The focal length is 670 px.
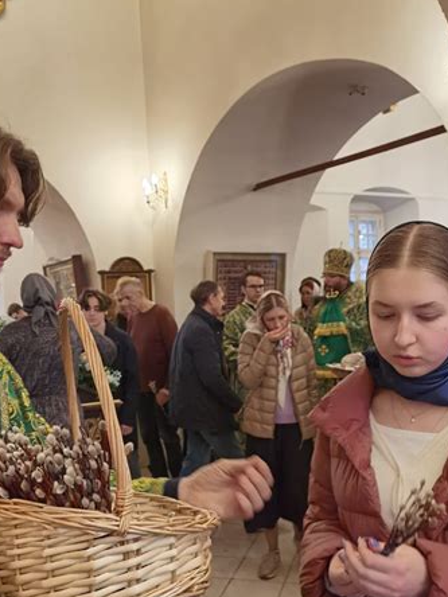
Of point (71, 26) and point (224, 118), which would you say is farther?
point (71, 26)

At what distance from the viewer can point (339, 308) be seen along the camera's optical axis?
4558 millimetres

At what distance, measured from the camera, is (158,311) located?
18.8 ft

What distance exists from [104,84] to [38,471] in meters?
7.61

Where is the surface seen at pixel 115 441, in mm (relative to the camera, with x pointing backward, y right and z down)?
(-955, -157, 206)

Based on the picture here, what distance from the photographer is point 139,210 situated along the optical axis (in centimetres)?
809

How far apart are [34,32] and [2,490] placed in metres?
7.57

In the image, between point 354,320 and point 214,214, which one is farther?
point 214,214

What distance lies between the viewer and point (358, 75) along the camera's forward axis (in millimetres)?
5415

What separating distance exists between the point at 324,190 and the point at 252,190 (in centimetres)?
517

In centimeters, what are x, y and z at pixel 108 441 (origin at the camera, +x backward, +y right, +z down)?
(-102, -18, 22)

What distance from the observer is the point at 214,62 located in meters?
6.59

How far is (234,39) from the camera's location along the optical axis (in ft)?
20.5

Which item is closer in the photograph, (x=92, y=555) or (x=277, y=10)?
(x=92, y=555)

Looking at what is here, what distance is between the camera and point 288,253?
7681 mm

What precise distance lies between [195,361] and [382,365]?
9.92ft

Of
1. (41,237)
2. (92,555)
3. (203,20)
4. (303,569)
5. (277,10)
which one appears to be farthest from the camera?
(41,237)

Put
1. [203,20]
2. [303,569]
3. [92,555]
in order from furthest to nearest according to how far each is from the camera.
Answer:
[203,20], [303,569], [92,555]

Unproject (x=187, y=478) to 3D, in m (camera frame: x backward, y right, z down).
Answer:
(-1.23, -0.07, 0.33)

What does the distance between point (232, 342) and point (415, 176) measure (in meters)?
9.14

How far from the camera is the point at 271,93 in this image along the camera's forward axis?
240 inches

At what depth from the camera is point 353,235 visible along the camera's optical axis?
44.1 feet

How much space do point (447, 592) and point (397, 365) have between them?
0.40m
